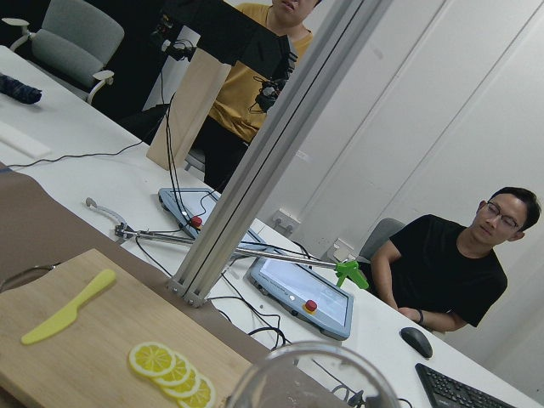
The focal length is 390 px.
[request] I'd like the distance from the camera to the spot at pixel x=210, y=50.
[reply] It's 1.181 m away.
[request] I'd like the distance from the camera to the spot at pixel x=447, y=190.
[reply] It's 2.374 m away.
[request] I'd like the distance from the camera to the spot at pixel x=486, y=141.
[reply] It's 2.254 m away.
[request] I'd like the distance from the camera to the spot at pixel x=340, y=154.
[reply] It's 2.460 m away.
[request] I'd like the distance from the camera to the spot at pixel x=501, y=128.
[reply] It's 2.219 m away.
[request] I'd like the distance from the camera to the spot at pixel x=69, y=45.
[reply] It's 2.318 m away.
